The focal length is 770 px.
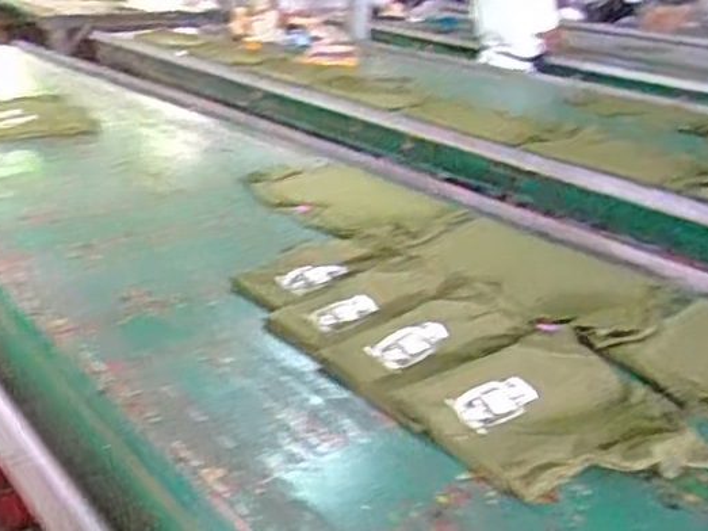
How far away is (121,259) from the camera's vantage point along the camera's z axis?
1571mm

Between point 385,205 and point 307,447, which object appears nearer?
point 307,447

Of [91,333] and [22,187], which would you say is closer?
[91,333]

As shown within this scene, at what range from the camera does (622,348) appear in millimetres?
1270

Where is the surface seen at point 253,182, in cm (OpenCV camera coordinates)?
(-25.8, -21.5, 197.7)

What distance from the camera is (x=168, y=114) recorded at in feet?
8.97

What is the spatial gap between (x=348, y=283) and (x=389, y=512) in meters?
0.60

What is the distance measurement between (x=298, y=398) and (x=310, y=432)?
3.11 inches

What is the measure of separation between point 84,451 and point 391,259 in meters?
0.74

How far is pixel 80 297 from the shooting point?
4.300ft

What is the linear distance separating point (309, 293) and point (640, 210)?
43.97 inches

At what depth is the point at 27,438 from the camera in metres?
0.97

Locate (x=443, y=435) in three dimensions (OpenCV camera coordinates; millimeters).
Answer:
(122, 233, 1053)

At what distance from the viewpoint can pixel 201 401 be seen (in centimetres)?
111.0

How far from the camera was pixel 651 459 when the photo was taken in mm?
1012

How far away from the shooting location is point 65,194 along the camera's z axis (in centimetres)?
184.3

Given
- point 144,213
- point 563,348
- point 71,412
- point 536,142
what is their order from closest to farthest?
point 71,412, point 563,348, point 144,213, point 536,142

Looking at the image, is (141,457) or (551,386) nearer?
(141,457)

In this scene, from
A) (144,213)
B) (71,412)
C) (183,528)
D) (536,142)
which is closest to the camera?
(183,528)

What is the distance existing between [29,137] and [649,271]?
1.76m

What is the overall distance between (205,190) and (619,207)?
1.15 meters

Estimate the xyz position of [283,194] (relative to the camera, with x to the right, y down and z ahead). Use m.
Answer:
(-0.181, -0.183, 1.974)

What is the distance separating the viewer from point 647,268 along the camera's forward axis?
1627 mm
